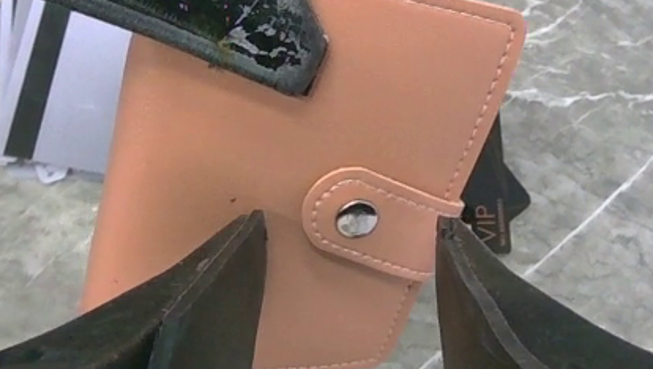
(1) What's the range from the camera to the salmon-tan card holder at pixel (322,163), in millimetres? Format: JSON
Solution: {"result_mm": 147}
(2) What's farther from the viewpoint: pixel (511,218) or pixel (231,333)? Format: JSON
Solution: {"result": "pixel (511,218)"}
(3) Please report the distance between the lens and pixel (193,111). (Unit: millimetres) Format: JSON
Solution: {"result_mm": 139}
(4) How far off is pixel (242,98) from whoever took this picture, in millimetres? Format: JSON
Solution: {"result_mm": 139}
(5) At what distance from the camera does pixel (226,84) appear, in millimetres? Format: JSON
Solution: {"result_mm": 137}
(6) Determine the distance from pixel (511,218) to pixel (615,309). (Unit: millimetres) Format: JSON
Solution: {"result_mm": 79}
